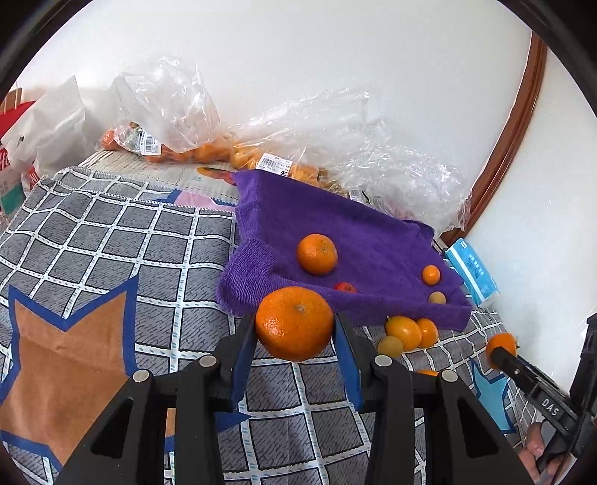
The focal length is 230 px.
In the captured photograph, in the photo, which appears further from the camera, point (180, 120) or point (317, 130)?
point (317, 130)

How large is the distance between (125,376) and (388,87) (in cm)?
60.6

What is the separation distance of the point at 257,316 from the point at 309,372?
76 mm

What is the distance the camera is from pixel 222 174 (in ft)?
1.07

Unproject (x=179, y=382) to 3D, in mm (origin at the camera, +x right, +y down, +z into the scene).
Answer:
(-37, 40, 60)

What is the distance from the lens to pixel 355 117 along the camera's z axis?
0.35 meters

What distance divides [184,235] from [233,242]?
0.159 ft

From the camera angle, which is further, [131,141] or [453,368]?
[131,141]

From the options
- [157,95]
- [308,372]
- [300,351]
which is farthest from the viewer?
[157,95]

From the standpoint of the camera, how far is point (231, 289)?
163mm

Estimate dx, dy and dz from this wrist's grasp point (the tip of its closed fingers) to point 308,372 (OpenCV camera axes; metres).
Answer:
(0.010, 0.046, 0.020)

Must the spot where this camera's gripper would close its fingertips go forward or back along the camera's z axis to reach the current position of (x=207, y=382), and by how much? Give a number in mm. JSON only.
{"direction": "back", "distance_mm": 66}

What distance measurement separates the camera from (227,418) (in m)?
0.10

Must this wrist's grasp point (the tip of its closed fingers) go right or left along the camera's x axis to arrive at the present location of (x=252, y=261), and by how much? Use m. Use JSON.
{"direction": "left", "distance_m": 0.029}

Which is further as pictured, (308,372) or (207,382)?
(308,372)

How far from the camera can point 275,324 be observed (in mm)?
97

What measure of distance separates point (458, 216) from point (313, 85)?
1.585ft

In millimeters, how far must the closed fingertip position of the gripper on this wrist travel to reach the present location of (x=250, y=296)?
46

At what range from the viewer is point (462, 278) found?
314mm

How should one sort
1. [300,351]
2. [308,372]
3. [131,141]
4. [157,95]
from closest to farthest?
[300,351], [308,372], [157,95], [131,141]

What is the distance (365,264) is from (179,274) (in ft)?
0.72

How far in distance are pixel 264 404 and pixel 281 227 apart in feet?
0.64

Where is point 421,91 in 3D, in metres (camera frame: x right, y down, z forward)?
(0.300, -0.396, 0.372)

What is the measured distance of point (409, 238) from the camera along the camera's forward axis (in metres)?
0.40

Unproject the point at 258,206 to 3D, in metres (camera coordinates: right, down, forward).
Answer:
(-0.036, -0.052, 0.221)

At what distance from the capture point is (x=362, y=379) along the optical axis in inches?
2.64

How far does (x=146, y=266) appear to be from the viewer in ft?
0.52
